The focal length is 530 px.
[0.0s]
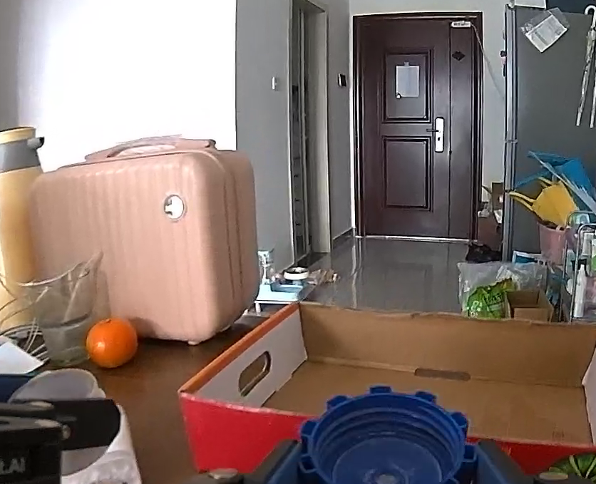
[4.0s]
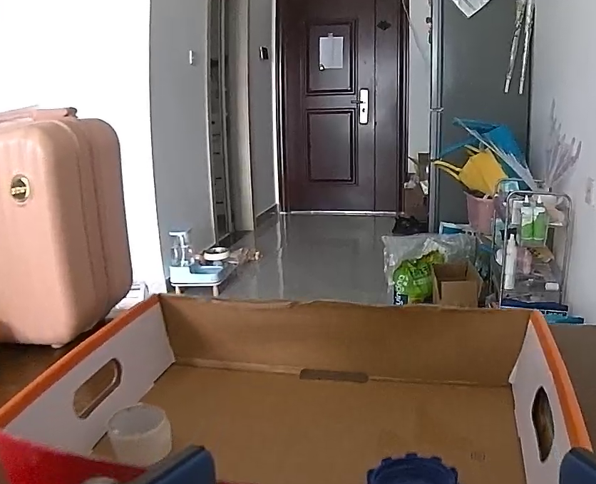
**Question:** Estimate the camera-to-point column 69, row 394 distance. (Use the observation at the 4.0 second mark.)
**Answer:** Approximately 34 cm.

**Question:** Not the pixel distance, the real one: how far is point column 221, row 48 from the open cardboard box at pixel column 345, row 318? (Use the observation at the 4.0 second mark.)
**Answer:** Approximately 379 cm.

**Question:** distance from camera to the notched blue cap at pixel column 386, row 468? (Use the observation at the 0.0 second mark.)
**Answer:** Approximately 14 cm.

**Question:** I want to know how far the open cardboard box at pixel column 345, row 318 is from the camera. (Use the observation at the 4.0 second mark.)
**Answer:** Approximately 43 cm.

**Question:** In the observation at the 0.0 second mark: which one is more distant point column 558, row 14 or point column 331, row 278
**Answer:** Point column 331, row 278.

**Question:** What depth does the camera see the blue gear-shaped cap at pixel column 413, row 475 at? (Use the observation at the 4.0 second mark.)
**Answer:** Approximately 29 cm.

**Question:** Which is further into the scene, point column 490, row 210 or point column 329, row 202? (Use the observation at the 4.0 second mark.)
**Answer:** Point column 329, row 202.

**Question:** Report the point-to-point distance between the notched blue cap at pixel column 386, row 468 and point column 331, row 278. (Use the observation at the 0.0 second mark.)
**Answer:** Approximately 340 cm.

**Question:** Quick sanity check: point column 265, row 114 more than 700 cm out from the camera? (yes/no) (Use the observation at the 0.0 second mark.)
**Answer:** No.

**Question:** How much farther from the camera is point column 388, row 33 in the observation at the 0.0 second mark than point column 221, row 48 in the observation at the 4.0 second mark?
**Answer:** 84 cm.

